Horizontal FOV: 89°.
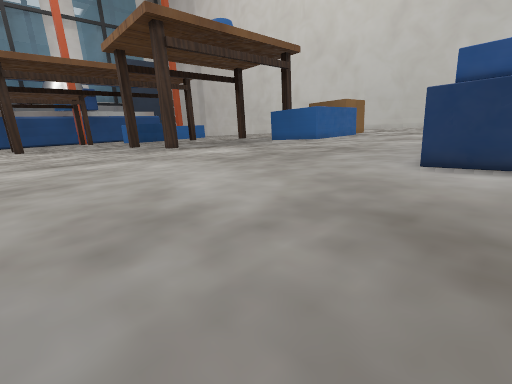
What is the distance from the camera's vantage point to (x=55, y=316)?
0.391ft

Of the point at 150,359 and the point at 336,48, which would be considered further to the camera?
the point at 336,48

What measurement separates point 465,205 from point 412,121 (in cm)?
376.9

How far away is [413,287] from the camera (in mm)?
125

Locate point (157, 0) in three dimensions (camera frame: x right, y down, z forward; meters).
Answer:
(-2.665, -5.181, 7.026)

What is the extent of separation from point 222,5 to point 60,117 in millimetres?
3939

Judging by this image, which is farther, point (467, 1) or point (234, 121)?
point (234, 121)

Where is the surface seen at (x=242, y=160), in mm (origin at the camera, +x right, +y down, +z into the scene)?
(-37, -86, 705)

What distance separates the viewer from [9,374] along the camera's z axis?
0.297 ft

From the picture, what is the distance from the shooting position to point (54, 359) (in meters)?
0.096

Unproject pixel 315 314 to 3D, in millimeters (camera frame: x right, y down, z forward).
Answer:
(25, 52, 111)

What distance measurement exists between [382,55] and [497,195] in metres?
3.980

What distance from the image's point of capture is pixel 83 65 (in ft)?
7.466

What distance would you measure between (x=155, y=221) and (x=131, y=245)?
0.172 feet

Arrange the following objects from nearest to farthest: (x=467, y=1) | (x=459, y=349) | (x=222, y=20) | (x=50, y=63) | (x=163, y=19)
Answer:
1. (x=459, y=349)
2. (x=163, y=19)
3. (x=222, y=20)
4. (x=50, y=63)
5. (x=467, y=1)

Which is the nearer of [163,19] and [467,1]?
[163,19]

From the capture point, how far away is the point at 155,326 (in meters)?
0.109

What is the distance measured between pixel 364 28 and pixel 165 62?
327.9cm

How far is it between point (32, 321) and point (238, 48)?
2190mm

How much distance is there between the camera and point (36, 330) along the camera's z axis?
0.111 metres

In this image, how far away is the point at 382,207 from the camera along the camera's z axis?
24.6 cm

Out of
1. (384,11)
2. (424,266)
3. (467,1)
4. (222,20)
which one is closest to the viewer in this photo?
(424,266)

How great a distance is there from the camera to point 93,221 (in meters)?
0.255
